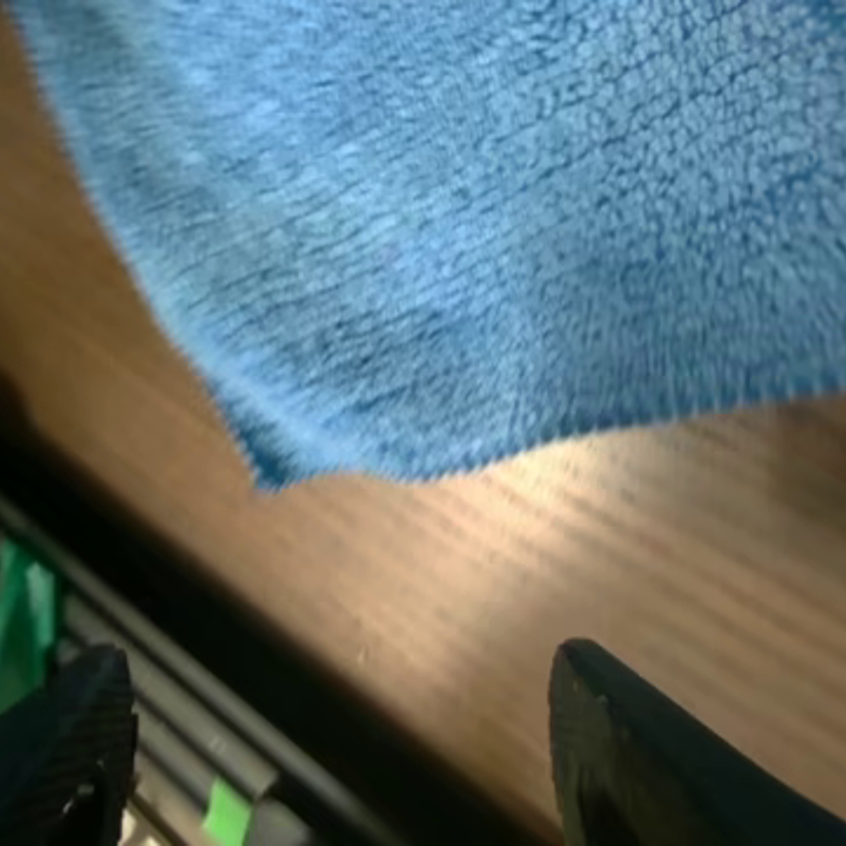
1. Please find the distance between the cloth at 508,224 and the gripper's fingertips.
7.6 cm.
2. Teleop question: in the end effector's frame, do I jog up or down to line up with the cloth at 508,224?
Up.
